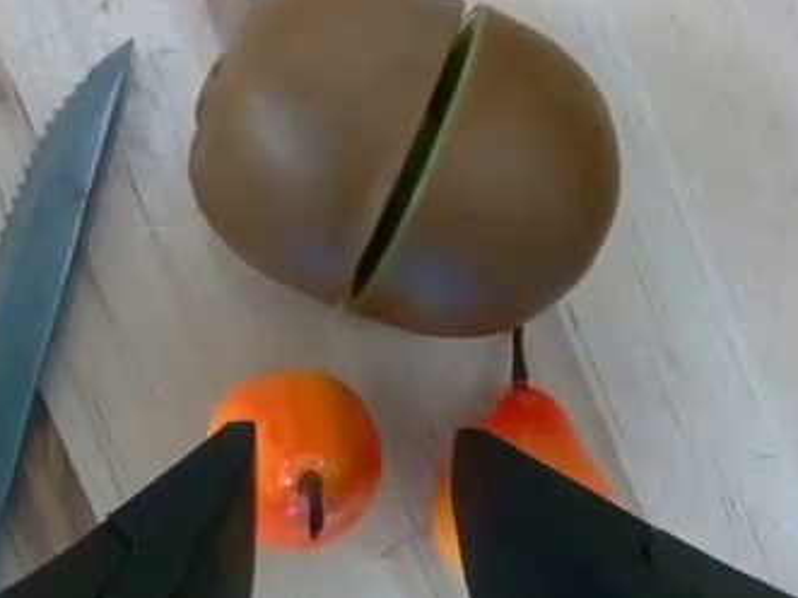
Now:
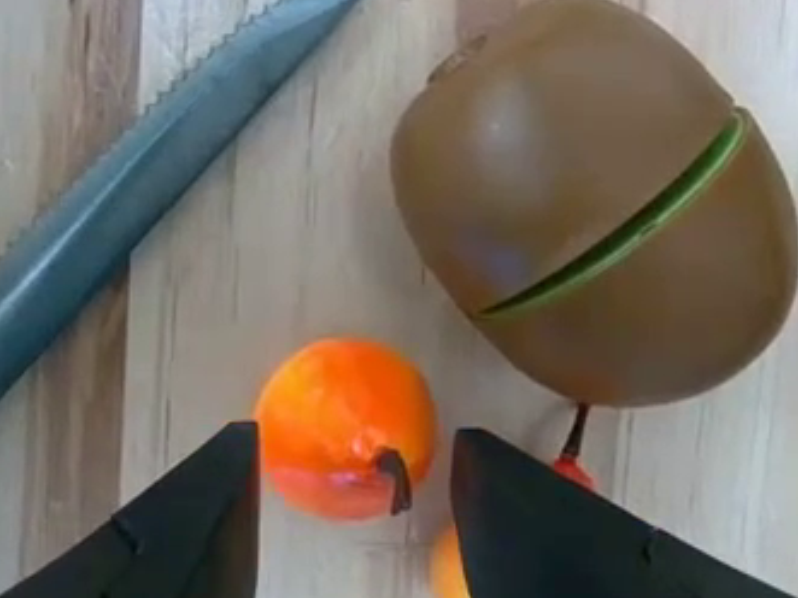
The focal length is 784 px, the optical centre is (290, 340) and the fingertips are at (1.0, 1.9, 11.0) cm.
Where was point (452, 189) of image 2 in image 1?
[252, 204]
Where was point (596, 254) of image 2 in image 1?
[402, 203]
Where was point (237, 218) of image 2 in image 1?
[116, 313]
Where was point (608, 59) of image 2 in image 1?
[326, 27]
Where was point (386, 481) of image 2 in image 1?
[305, 506]
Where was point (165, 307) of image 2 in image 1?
[91, 417]
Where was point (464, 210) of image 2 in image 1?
[272, 218]
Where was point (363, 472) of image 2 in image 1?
[297, 501]
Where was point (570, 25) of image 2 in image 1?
[286, 11]
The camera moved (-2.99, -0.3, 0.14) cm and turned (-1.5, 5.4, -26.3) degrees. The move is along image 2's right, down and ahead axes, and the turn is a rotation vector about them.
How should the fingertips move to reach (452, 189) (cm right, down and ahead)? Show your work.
In image 1: (252, 204)
Lens distortion: small
With the camera's turn undone = (252, 204) rotated by (1.5, -5.4, 26.3) degrees = (249, 163)
Disparity in x = 249 - 452 = -203 px
Pixels from centre = 249 - 290 = -41 px
Depth = (focal length * move right - pixels from centre * move ahead) / disparity = (784 * (-2.99) - (-41) * 0.14) / (-203) = (-2344.16 - (-5.74)) / (-203) = -2338.42 / (-203) = 11.5 cm
Right of the camera = (x - centre x) * depth / focal length = (452 - 290) * 11.5 / 784 = 2.4 cm
Down from the camera = (y - centre y) * depth / focal length = (189 - 340) * 11.5 / 784 = -2.2 cm
From the fingertips = (right, down, depth) - fingertips = (2.4, -2.2, 11.5) - (1.0, 1.9, 11.0) = (1.4, -4.1, 0.5) cm
Between the fingers? no
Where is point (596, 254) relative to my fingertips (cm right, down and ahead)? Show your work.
In image 1: (402, 203)
Lens distortion: small
With the camera's turn undone = (402, 203) rotated by (1.5, -5.4, 26.3) degrees = (383, 231)
Disparity in x = 383 - 596 = -213 px
Pixels from centre = 383 - 290 = 93 px
Depth = (focal length * move right - pixels from centre * move ahead) / disparity = (784 * (-2.99) - 93 * 0.14) / (-213) = (-2344.16 - 13.02) / (-213) = -2357.18 / (-213) = 11.1 cm
Right of the camera = (x - centre x) * depth / focal length = (596 - 290) * 11.1 / 784 = 4.3 cm
Down from the camera = (y - centre y) * depth / focal length = (254 - 340) * 11.1 / 784 = -1.2 cm
From the fingertips = (right, down, depth) - fingertips = (4.3, -1.2, 11.1) - (1.0, 1.9, 11.0) = (3.3, -3.1, 0.1) cm
Between the fingers? no
